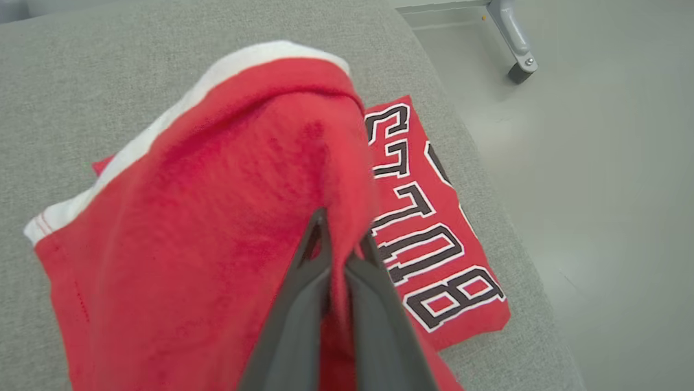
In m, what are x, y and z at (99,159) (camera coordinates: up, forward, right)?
(0.024, 0.214, -0.165)

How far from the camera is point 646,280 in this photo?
63.6 centimetres

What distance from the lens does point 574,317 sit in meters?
0.578

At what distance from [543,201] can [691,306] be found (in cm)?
30.2

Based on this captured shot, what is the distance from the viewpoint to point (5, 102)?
0.220 metres

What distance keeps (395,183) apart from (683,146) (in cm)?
89.6

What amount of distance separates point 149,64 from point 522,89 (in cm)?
81.5

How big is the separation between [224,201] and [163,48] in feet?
0.717

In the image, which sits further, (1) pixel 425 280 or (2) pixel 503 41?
(2) pixel 503 41

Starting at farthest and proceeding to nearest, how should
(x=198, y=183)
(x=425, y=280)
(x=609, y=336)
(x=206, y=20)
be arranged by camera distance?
1. (x=609, y=336)
2. (x=206, y=20)
3. (x=425, y=280)
4. (x=198, y=183)

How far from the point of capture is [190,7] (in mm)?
291

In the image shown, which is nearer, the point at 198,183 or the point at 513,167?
the point at 198,183

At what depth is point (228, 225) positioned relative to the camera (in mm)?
116

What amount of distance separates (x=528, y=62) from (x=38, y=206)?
0.878 metres

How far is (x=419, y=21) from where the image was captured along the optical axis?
2.585ft

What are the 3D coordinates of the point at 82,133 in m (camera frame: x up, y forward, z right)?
(0.043, 0.219, -0.183)

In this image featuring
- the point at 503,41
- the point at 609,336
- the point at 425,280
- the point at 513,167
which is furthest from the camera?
the point at 503,41

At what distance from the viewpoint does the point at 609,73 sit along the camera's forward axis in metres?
0.829

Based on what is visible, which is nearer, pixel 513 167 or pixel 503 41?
pixel 513 167

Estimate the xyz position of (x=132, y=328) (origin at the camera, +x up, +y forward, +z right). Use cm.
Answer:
(-5.0, 12.2, -8.0)

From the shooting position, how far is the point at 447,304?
0.201 m

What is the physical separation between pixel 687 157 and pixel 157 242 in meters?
1.032

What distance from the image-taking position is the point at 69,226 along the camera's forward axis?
15.0cm
